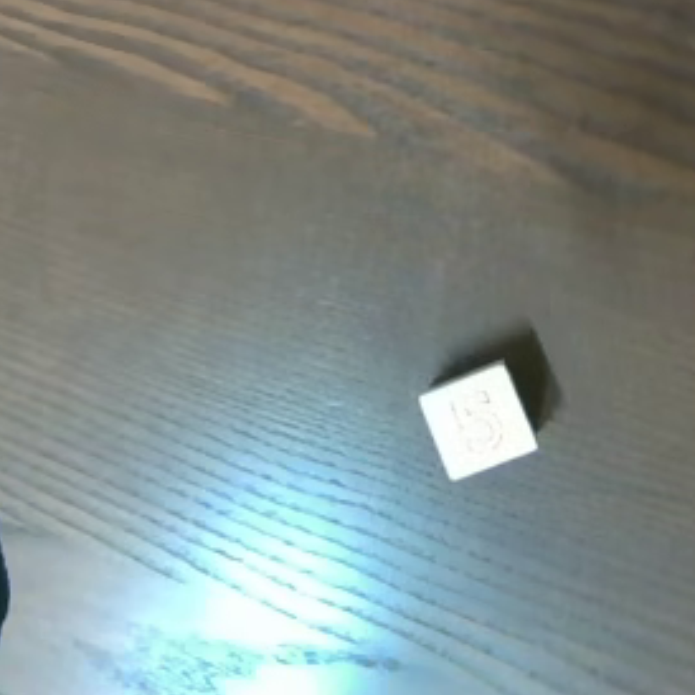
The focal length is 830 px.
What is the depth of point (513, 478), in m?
0.297
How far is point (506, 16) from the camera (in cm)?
31.0
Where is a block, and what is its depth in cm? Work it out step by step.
Position in the image: (473, 407)
Edges: (435, 438), (520, 404)
Apparent size = √((520 − 435)² + (438 − 404)²) = 92 px
Physical size ≈ 3.0 cm
Distance = focal length × physical size / apparent size = 830 × 3.0 / 92 = 27.1 cm
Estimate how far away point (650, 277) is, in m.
0.293
